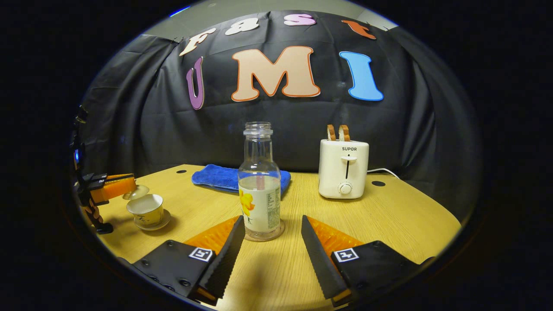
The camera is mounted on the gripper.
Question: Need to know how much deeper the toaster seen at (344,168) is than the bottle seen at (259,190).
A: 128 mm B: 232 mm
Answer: A

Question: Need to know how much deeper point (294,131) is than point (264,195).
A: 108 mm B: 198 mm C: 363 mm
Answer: C

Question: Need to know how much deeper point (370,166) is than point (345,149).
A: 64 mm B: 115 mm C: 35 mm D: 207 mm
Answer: D

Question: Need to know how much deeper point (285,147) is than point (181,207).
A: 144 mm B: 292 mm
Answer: B

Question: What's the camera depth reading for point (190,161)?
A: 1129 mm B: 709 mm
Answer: B

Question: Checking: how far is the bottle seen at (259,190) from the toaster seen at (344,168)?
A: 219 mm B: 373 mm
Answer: A

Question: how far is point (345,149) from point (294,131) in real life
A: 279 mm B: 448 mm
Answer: A

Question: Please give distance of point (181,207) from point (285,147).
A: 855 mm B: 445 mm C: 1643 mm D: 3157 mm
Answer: B

